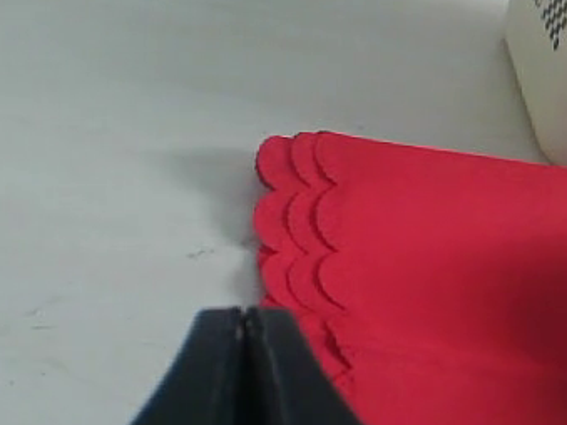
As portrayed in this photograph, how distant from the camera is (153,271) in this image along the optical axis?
1.188ft

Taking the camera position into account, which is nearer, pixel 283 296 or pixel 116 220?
pixel 283 296

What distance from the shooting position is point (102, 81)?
47.1 centimetres

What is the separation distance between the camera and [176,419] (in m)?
0.086

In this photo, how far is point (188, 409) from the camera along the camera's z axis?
8.8 cm

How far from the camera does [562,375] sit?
344 millimetres

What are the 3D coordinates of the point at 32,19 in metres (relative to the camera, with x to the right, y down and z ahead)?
(-0.160, -0.123, 0.511)

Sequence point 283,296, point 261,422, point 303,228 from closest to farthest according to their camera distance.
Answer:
point 261,422
point 283,296
point 303,228

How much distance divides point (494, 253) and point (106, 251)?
0.176 metres

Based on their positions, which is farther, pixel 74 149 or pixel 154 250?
pixel 74 149

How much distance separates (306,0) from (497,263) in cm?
29.0

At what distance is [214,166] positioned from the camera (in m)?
0.427

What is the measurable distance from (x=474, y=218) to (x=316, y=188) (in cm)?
7.6

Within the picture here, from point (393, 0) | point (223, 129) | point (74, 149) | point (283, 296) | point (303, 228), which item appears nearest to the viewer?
point (283, 296)

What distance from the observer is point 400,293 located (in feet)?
1.180

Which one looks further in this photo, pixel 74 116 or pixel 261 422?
pixel 74 116

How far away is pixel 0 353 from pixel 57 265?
0.167 ft

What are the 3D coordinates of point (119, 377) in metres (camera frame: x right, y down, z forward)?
(-0.062, 0.062, 0.317)

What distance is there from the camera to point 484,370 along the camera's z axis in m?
0.338

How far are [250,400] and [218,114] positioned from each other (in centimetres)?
37.5

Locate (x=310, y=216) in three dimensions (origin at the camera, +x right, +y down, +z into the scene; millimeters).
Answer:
(13, 2, 390)

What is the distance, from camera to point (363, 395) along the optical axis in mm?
319

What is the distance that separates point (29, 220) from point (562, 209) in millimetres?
254
